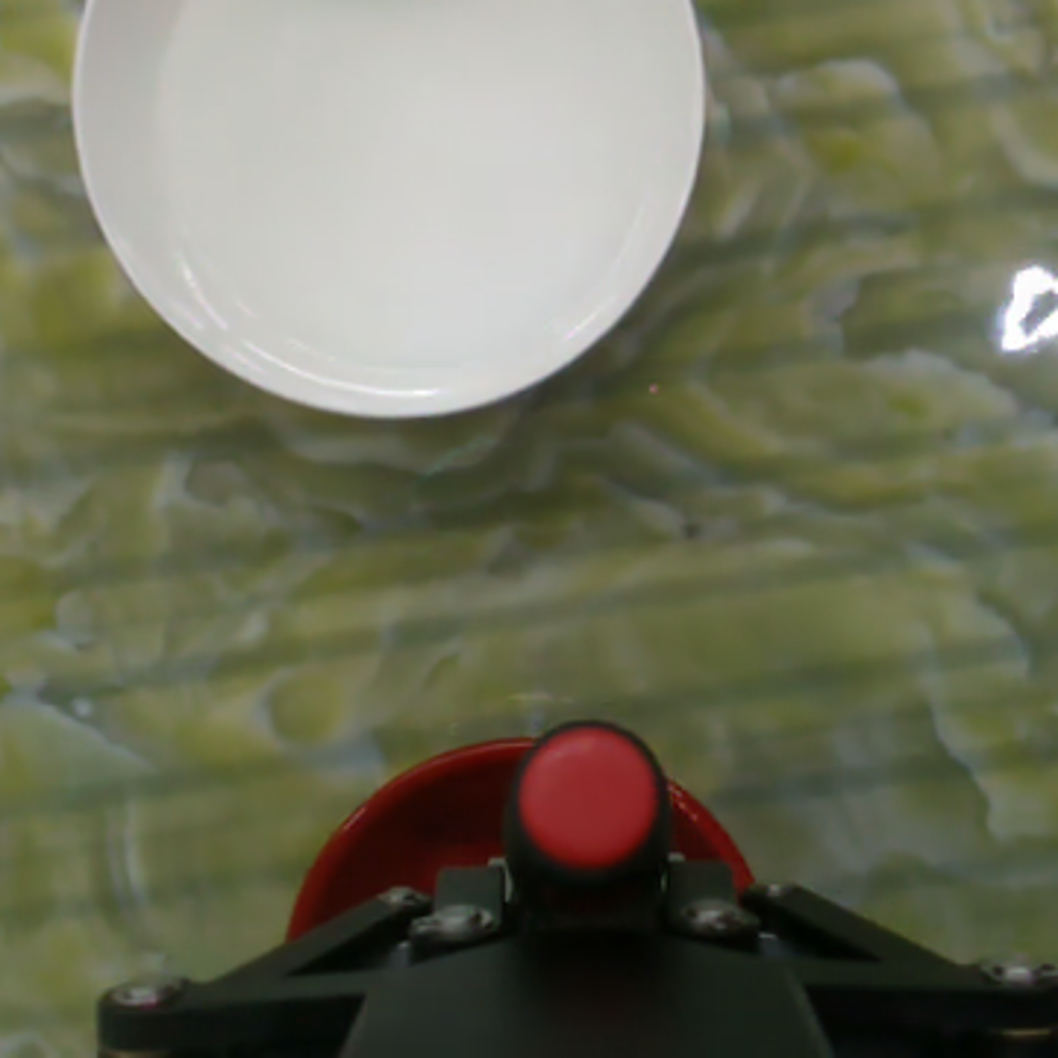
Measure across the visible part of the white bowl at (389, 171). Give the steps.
Physical span ~ 17.2 cm
Edge pixels: (95, 208), (683, 208)
Span in the image = 683 - 95 = 588 px
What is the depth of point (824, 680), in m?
0.49
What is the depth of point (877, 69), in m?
0.47
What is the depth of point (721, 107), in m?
0.47
